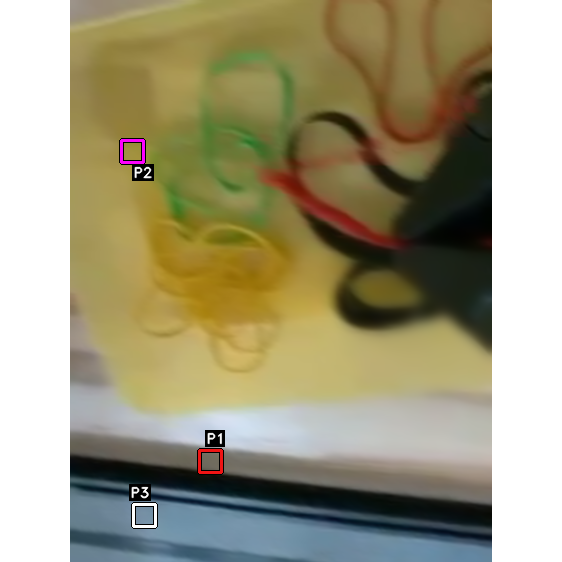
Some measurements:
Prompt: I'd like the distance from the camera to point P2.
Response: 30.2 cm

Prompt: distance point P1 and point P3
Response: 164.8 cm

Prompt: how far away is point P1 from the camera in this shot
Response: 40.9 cm

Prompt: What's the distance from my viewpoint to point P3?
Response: 187.7 cm

